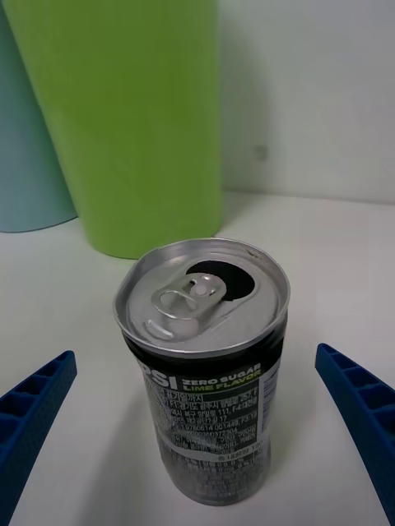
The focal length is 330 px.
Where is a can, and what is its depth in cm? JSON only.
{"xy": [207, 339], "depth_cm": 8.1}
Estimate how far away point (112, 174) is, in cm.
25.0
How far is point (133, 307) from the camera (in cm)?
9.5
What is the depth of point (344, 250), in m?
0.276
